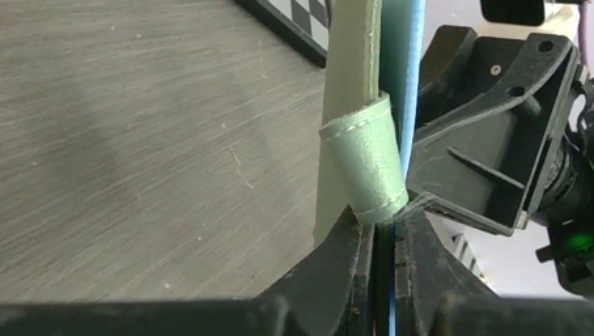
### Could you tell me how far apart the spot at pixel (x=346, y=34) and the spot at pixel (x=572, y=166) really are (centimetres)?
23.5 cm.

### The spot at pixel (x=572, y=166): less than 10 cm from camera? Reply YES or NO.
NO.

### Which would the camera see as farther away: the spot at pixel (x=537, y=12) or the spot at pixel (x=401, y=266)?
The spot at pixel (x=537, y=12).

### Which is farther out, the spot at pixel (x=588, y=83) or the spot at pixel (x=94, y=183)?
The spot at pixel (x=94, y=183).

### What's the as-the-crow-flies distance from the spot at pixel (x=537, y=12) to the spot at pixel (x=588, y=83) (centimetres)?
4.9 cm.

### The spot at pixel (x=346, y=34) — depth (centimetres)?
12.5 cm.

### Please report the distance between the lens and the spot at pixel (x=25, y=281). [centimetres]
29.4 cm.

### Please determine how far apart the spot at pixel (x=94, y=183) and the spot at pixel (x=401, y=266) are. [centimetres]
27.9 cm.

